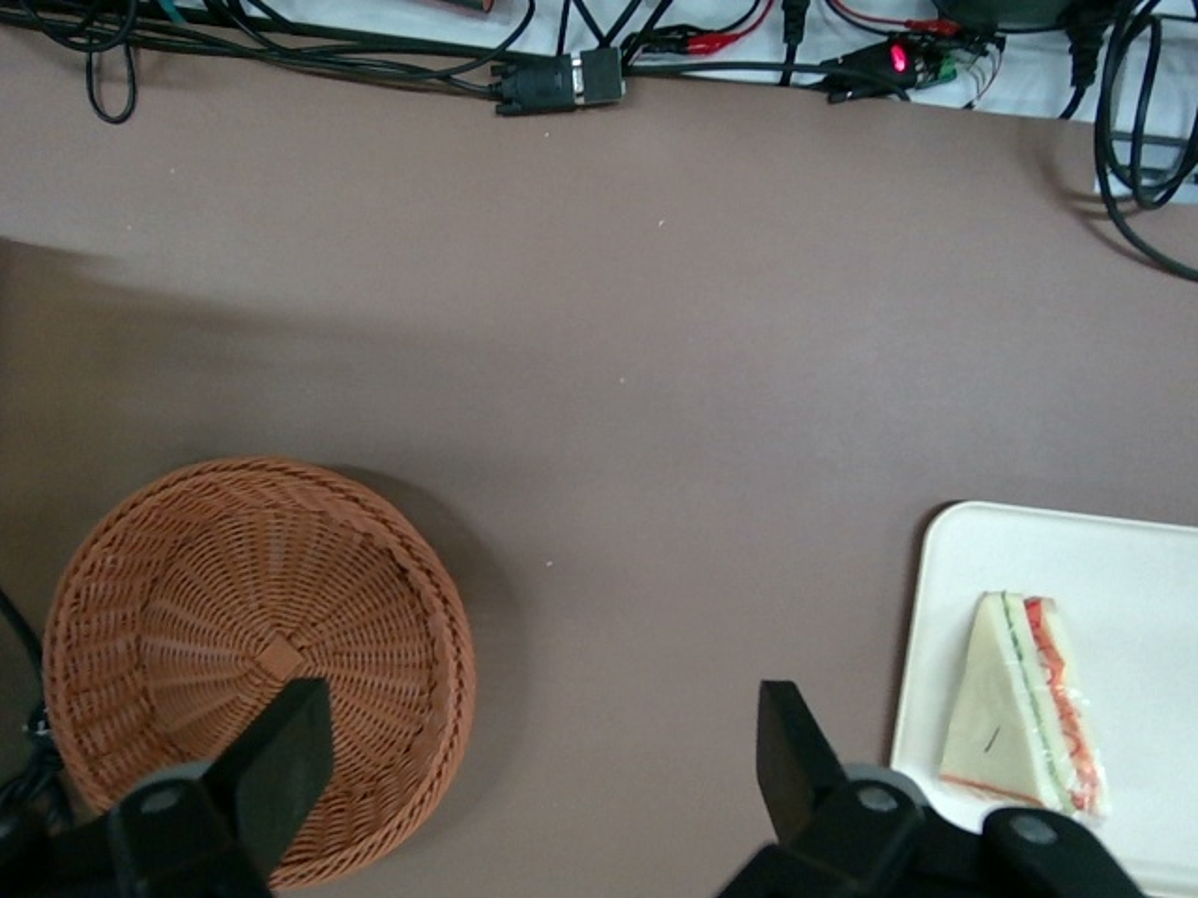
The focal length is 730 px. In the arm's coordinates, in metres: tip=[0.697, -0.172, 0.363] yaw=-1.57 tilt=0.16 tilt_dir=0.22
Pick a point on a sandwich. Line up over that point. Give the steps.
Sandwich: at (1028, 708)
Spot straight below the gripper: (602, 524)
Offset right in the picture ≈ 0.265 m
Offset up in the picture ≈ -0.111 m
Picture right, in the arm's axes = (cos(yaw), sin(yaw)) = (cos(-1.57), sin(-1.57)) = (0.001, -1.000)
Picture up, in the arm's axes = (-sin(yaw), cos(yaw)) = (1.000, 0.001)
Move = offset right * picture right + offset up * picture up = 0.265 * (0.001, -1.000) + (-0.111) * (1.000, 0.001) = (-0.111, -0.265) m
Target = tip + move = (0.697, -0.172) + (-0.111, -0.265) = (0.586, -0.437) m
Distance to move = sqrt((-0.111)^2 + (-0.265)^2) = 0.287 m
Lined up to begin with (within 0.02 m)? 0.287 >= 0.02, so no
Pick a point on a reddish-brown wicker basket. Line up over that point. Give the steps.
Reddish-brown wicker basket: at (246, 638)
Spot straight below the gripper: (602, 524)
Offset right in the picture ≈ -0.255 m
Offset up in the picture ≈ -0.078 m
Picture right, in the arm's axes = (cos(yaw), sin(yaw)) = (cos(-1.57), sin(-1.57)) = (0.001, -1.000)
Picture up, in the arm's axes = (-sin(yaw), cos(yaw)) = (1.000, 0.001)
Move = offset right * picture right + offset up * picture up = -0.255 * (0.001, -1.000) + (-0.078) * (1.000, 0.001) = (-0.078, 0.255) m
Target = tip + move = (0.697, -0.172) + (-0.078, 0.255) = (0.619, 0.083) m
Distance to move = sqrt((-0.078)^2 + 0.255^2) = 0.267 m
Lined up to begin with (within 0.02 m)? 0.267 >= 0.02, so no
